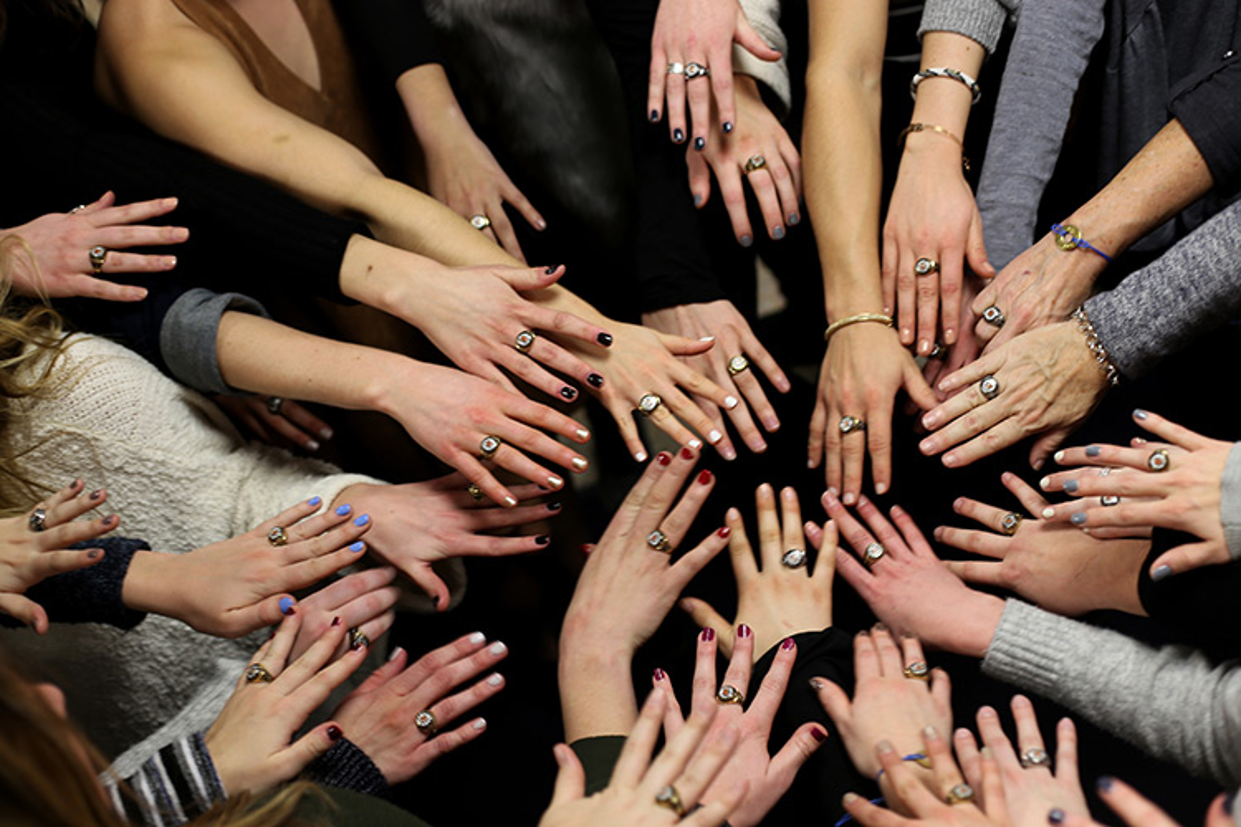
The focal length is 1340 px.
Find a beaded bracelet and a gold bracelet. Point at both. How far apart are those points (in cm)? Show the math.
Beaded bracelet: at (1097, 346), depth ~ 104.9 cm
Gold bracelet: at (934, 129), depth ~ 114.2 cm
Offset in the image plane ~ 21.7 cm
Depth offset = 114.2 - 104.9 = 9.3 cm
Distance = sqrt(offset in the image plane**2 + depth offset**2) = sqrt(21.7**2 + 9.3**2) = 23.6 cm
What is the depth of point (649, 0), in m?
1.22
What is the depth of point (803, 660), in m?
1.04
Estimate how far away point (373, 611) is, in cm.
108.7
